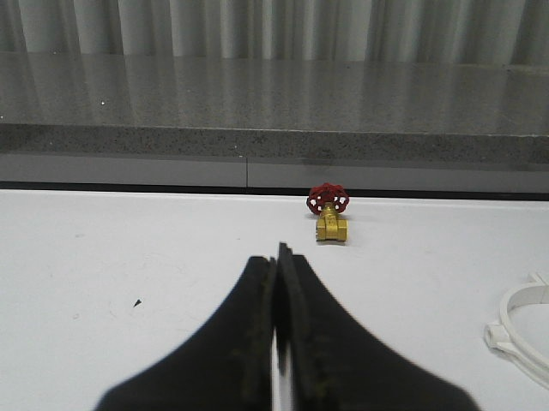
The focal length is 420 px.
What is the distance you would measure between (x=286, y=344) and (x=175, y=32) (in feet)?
3.44

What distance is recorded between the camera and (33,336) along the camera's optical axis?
0.35 meters

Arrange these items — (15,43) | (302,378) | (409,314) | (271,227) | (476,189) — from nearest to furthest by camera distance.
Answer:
(302,378) → (409,314) → (271,227) → (476,189) → (15,43)

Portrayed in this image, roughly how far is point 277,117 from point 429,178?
228 mm

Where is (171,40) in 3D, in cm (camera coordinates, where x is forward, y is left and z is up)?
(105.7, 25.8, 36.5)

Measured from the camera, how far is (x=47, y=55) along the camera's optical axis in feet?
3.49

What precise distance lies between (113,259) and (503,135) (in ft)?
1.61

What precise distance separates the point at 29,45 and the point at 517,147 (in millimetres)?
1124

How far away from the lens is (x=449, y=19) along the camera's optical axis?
1018 mm

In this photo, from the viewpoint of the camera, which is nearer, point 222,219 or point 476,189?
point 222,219

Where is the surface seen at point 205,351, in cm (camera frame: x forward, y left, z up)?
(7.2, 1.2, -2.8)

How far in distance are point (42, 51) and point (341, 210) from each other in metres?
0.96

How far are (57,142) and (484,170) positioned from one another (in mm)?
578

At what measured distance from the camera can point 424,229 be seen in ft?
1.67

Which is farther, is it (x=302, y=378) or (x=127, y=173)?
(x=127, y=173)

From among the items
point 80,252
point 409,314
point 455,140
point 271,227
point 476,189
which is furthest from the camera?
point 476,189

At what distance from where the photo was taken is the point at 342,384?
0.202 ft

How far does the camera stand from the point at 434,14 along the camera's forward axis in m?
1.02

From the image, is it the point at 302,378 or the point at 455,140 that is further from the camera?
the point at 455,140

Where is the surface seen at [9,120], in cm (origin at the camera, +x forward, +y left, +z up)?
(57.2, 35.9, 8.9)

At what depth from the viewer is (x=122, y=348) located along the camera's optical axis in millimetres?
341

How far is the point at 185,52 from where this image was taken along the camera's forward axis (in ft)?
3.49

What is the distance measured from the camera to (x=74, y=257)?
0.45m
